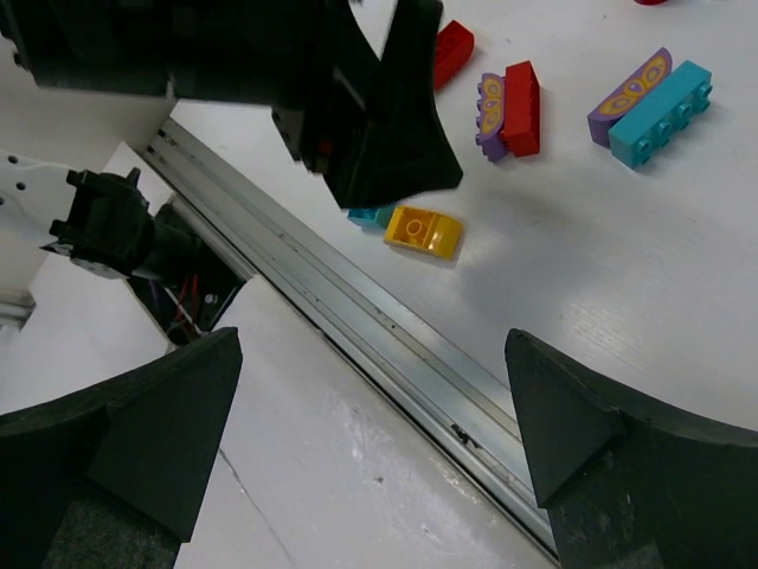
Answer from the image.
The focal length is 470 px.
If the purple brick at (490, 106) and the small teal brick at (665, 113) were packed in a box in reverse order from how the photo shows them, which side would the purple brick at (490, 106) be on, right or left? Right.
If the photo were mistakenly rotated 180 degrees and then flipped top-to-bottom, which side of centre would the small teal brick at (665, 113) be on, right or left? Left.
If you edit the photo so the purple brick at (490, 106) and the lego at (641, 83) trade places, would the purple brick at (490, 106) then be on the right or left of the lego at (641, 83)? Right.
